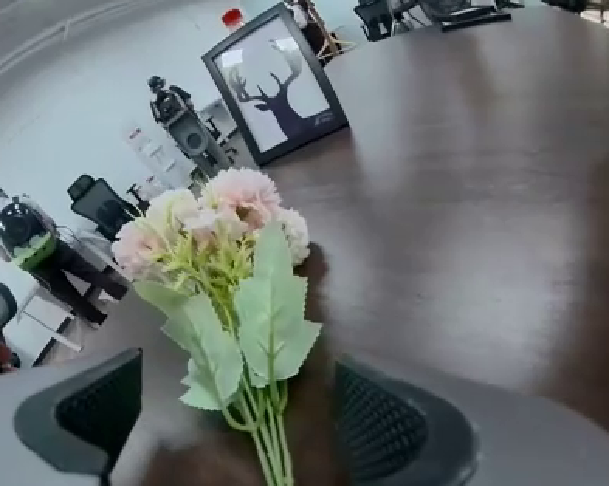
Does this frame include the flowers? Answer in JSON. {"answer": true}
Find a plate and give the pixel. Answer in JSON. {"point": null}
What's the depth to the point at (374, 356) in inches? Answer in JSON. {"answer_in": 4.9}
In this image, is the white wall at pixel (132, 61) over 40 in away from the camera? Answer in JSON. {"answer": true}
